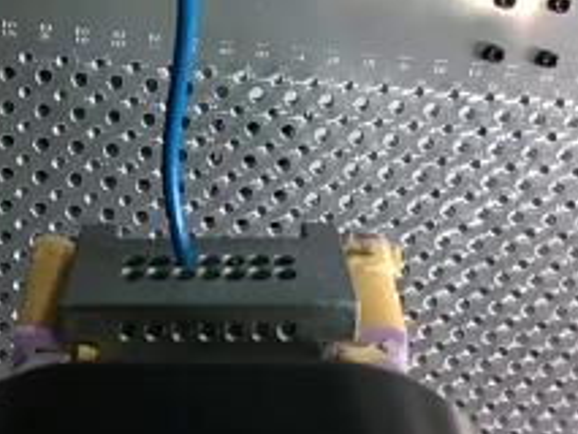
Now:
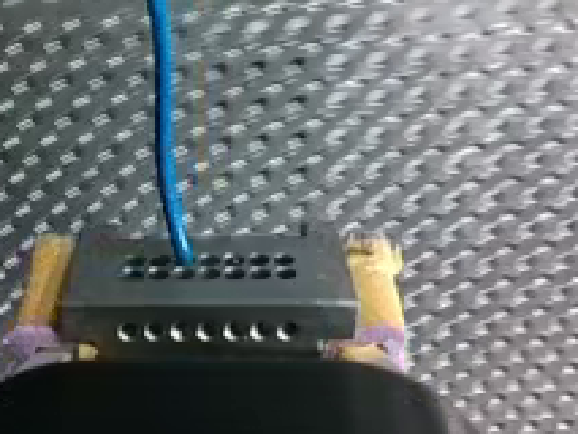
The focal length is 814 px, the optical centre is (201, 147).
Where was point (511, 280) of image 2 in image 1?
[470, 350]
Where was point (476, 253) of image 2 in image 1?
[444, 322]
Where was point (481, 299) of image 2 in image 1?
[442, 364]
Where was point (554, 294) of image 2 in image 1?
[504, 367]
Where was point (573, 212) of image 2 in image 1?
[531, 297]
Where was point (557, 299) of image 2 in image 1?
[506, 372]
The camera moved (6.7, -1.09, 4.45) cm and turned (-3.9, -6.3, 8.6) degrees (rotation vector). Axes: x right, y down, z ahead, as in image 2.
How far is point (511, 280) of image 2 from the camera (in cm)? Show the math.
In image 1: (470, 350)
Lens distortion: small
Corrected for the turn = (470, 350) rotated by (3.9, 6.3, -8.6) degrees = (593, 250)
Shift in x = 593 - 511 = 82 px
Pixels from centre = 593 - 201 = 392 px
Depth = (focal length * move right - pixels from centre * move ahead) / shift = (814 * 6.7 - 392 * 4.45) / 82 = (5453.8 - 1744.4) / 82 = 3709.4 / 82 = 45.2 cm
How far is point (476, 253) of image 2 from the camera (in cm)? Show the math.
In image 1: (444, 322)
Lens distortion: small
Corrected for the turn = (444, 322) rotated by (3.9, 6.3, -8.6) degrees = (562, 225)
Shift in x = 562 - 476 = 86 px
Pixels from centre = 562 - 201 = 361 px
Depth = (focal length * move right - pixels from centre * move ahead) / shift = (814 * 6.7 - 361 * 4.45) / 86 = (5453.8 - 1606.45) / 86 = 3847.35 / 86 = 44.7 cm
